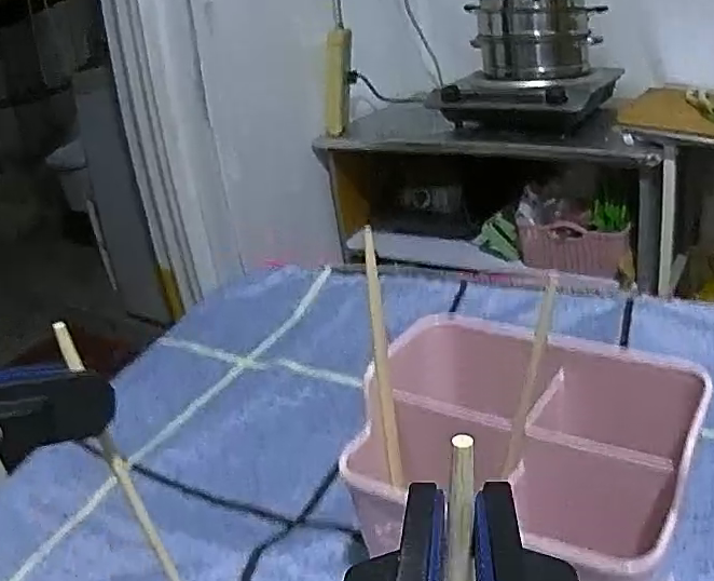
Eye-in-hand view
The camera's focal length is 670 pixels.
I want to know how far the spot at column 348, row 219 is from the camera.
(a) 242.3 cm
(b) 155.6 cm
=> (b) 155.6 cm
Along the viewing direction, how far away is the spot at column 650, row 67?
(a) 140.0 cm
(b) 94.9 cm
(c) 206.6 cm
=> (a) 140.0 cm
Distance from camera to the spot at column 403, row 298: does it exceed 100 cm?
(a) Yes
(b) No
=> (b) No
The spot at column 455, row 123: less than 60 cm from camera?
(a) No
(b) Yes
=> (a) No
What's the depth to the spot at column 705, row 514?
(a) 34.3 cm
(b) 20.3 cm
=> (a) 34.3 cm
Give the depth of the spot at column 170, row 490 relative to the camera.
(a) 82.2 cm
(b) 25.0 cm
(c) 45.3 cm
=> (c) 45.3 cm
